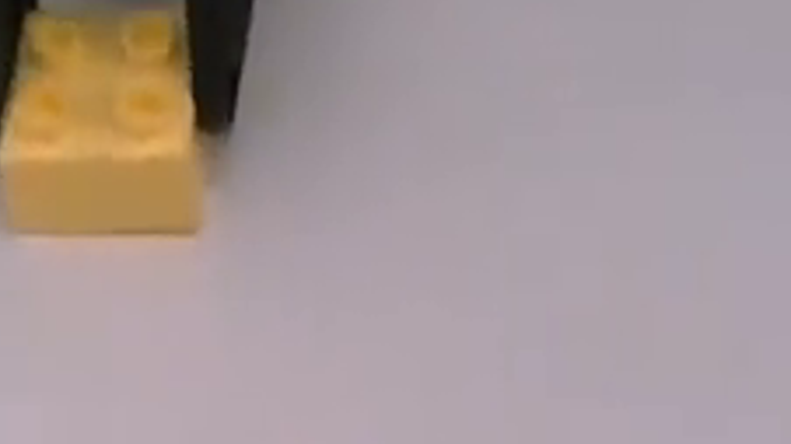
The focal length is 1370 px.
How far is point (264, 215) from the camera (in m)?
0.240
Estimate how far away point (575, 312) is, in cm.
22.4
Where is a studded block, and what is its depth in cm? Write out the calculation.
Position in the image: (99, 176)
Opposite edges: (101, 12), (101, 235)
Span in pixels = 235 − 12 = 223 px
Real span ≈ 4.0 cm
Distance from the camera = focal length × real span / span in pixels = 1370 × 4.0 / 223 = 24.6 cm
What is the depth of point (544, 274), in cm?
22.9
